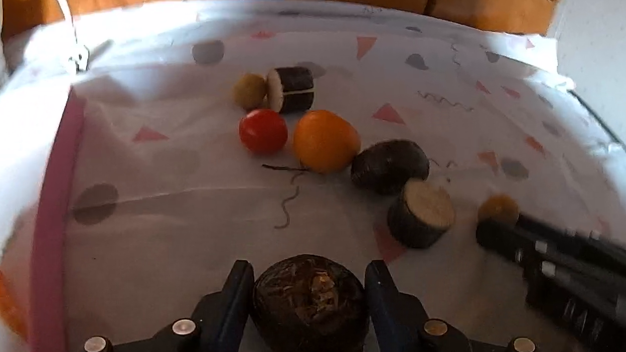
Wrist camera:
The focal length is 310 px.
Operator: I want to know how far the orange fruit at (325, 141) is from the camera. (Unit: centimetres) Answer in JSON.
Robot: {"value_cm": 17}
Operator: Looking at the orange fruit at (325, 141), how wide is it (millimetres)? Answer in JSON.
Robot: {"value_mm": 37}
